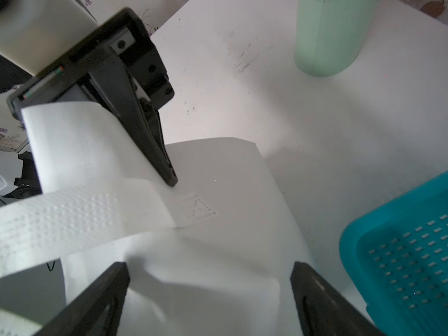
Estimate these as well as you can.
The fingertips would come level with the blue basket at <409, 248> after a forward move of 4.6 inches.
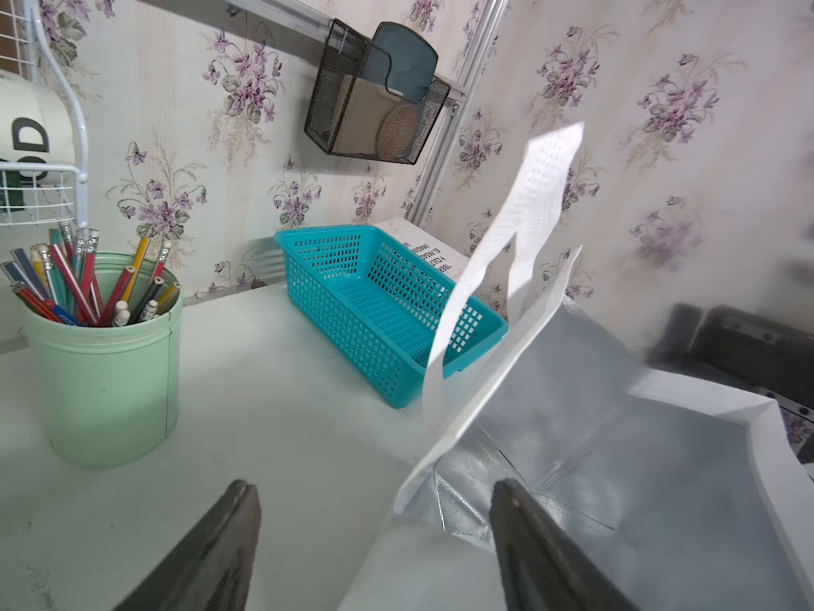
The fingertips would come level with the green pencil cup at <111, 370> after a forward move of 5.8 inches.
